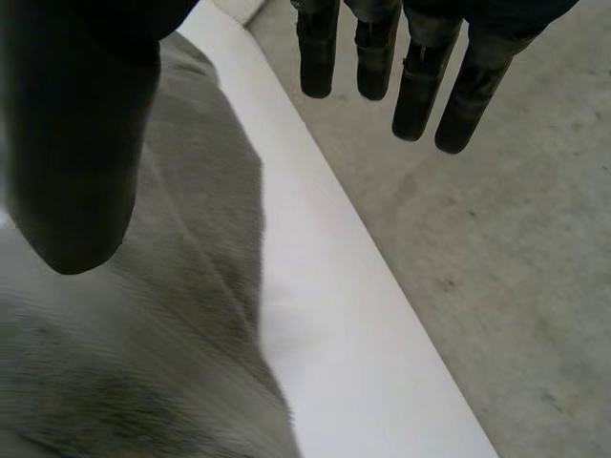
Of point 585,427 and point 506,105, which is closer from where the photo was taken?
point 585,427

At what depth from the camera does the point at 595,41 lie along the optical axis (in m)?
0.534

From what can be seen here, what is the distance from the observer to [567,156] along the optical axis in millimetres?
541

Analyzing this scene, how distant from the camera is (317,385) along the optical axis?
343 millimetres

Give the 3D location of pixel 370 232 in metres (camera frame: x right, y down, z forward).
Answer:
(0.128, 0.012, 0.704)

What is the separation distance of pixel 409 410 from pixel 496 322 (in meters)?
0.230

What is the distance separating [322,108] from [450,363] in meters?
0.544

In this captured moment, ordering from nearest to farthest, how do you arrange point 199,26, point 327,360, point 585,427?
1. point 327,360
2. point 585,427
3. point 199,26

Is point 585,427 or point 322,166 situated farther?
point 322,166

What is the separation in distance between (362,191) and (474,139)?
0.213 metres

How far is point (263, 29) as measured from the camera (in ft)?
3.014

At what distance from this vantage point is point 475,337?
0.587 metres

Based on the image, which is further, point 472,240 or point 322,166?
point 322,166

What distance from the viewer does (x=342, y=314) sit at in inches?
17.87

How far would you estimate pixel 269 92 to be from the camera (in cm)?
77.8

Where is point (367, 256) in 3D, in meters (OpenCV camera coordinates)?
(0.108, 0.051, 0.628)

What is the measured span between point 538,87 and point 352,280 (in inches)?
16.19

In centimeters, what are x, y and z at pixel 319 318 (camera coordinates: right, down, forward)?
(1.9, 10.1, 41.4)

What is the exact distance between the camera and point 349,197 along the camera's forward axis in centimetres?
73.5

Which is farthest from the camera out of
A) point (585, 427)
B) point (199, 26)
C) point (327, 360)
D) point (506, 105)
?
point (199, 26)

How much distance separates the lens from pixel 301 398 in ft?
1.046

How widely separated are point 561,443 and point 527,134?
1.460 feet

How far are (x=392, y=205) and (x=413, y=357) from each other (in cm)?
27.1
